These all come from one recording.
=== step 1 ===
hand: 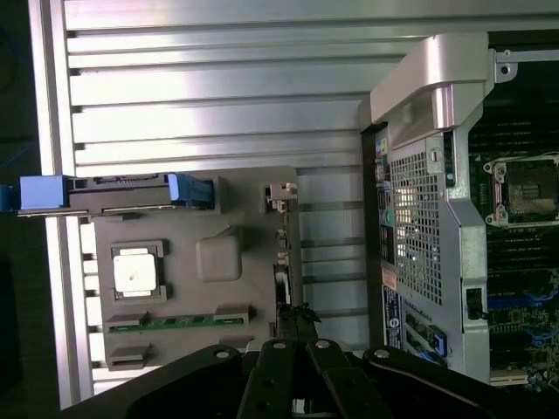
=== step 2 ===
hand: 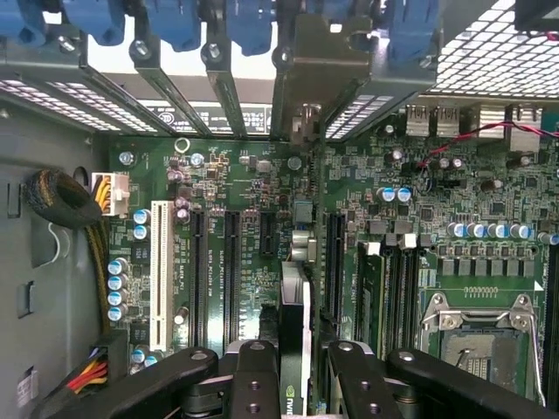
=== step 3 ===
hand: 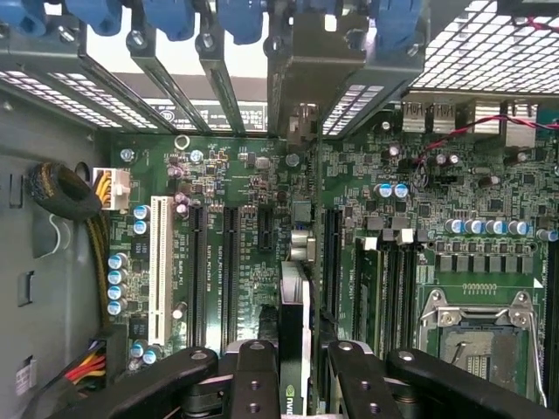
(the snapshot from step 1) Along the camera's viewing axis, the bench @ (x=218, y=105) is 373 mm out.
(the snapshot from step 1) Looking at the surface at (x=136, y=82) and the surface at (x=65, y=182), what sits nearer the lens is the surface at (x=65, y=182).
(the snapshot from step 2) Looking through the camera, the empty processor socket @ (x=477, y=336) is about 215 mm away.
